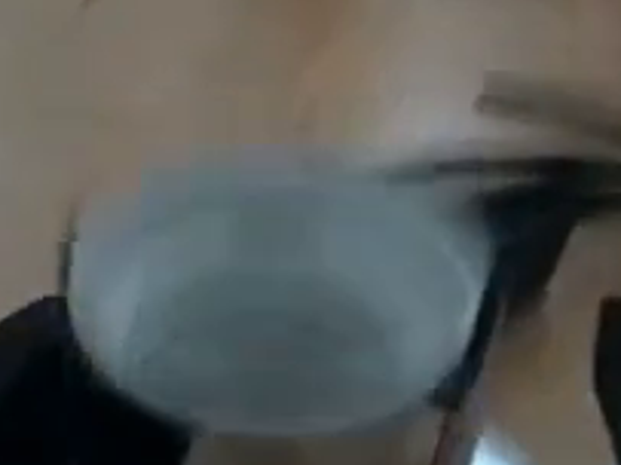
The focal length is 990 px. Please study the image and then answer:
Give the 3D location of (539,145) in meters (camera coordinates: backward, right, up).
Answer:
(-0.271, 0.061, 0.024)

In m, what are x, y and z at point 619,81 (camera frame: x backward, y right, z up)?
(-0.308, 0.094, 0.047)

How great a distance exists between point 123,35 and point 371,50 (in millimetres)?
81

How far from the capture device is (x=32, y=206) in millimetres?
234

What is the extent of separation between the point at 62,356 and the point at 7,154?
6.89 inches

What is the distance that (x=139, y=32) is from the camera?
12.67 inches

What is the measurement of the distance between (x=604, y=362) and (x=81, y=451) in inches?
2.17

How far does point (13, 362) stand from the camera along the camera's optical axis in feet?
0.280

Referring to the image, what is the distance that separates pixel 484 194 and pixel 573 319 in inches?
1.89

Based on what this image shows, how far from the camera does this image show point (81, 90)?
0.938 feet

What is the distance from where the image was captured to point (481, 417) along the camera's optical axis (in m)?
0.185

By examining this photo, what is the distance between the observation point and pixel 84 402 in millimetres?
93

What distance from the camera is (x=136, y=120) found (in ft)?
0.891

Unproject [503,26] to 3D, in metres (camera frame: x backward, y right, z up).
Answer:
(-0.341, 0.066, 0.071)

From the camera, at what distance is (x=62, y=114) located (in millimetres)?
273

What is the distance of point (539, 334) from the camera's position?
205mm
